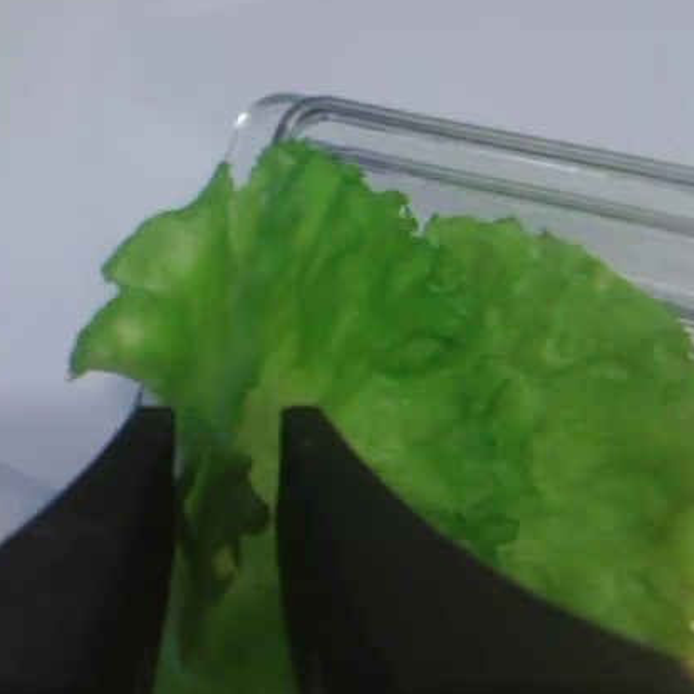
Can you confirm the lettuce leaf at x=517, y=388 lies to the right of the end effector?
Yes.

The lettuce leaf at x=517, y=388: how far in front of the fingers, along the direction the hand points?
Roughly 51 mm.

